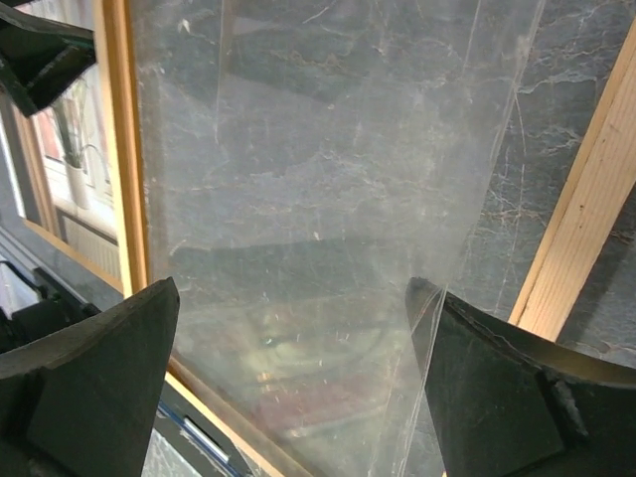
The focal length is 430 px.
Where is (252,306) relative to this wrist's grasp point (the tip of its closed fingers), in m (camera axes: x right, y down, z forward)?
(-0.039, 0.033, 0.168)

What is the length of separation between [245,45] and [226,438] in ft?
1.154

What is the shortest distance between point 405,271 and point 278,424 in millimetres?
194

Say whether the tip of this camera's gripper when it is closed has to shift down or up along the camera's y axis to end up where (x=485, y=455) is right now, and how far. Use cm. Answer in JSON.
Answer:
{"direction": "down", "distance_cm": 2.8}

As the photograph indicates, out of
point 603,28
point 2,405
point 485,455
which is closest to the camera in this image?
point 2,405

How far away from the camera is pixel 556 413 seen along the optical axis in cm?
6.6

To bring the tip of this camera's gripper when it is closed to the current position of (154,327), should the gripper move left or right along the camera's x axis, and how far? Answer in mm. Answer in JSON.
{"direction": "left", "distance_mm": 38}

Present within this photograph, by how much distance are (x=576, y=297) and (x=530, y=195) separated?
4.6 cm

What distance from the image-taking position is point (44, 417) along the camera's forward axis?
69mm

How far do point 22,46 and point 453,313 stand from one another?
1.017 ft

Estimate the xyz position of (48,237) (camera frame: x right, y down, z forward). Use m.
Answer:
(-0.350, -0.002, 0.537)

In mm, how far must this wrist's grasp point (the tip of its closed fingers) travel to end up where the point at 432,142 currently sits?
97

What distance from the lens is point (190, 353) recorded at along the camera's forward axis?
400 millimetres

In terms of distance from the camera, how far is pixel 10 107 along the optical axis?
1.599 feet

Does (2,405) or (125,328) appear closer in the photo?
(2,405)

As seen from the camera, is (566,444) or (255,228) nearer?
(566,444)

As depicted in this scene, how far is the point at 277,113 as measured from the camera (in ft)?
0.803

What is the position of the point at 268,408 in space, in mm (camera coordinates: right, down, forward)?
(-40, 138, 346)

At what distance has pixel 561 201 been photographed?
0.168 m

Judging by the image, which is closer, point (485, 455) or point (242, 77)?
point (485, 455)

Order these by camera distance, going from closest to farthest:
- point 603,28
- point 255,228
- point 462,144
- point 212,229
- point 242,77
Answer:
point 603,28 → point 462,144 → point 242,77 → point 255,228 → point 212,229

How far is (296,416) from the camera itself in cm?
32.6

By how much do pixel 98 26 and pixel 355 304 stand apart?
0.261 meters

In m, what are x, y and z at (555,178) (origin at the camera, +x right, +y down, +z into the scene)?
(0.092, -0.023, 0.171)

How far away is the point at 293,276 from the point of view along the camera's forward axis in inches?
11.03

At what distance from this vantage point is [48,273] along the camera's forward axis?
60.1 cm

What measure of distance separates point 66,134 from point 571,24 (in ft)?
1.425
